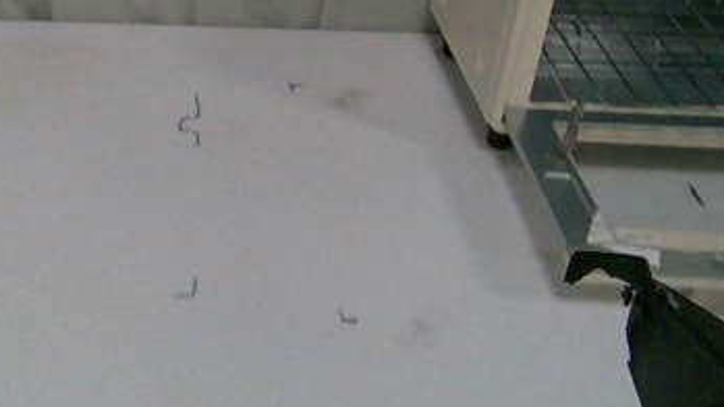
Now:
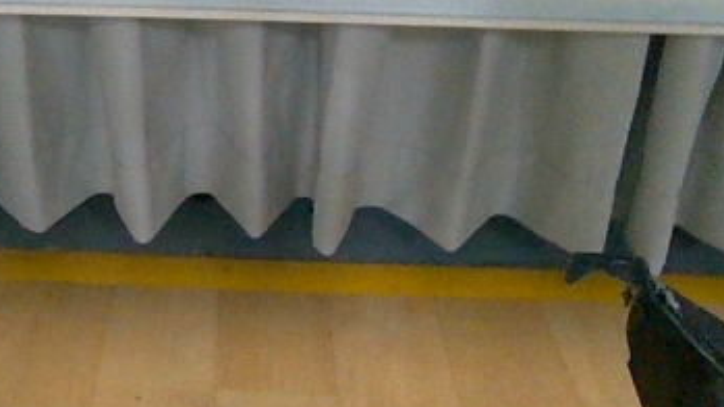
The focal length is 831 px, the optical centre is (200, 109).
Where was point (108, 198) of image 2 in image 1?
hidden
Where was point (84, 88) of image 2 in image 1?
hidden
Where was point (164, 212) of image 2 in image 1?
hidden
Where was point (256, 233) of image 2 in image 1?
hidden
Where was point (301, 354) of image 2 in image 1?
hidden
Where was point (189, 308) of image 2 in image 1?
hidden
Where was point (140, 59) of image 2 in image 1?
hidden
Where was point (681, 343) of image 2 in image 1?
on the gripper
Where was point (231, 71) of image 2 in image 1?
hidden
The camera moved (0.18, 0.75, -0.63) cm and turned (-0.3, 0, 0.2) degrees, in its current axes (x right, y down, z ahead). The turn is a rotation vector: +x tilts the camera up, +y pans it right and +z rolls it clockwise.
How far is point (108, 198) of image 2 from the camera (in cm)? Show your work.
In image 1: hidden, so can't triangulate
Depth by eye ~ 100.9 cm
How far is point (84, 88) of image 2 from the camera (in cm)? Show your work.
In image 1: hidden, so can't triangulate
Depth by eye ~ 89.3 cm
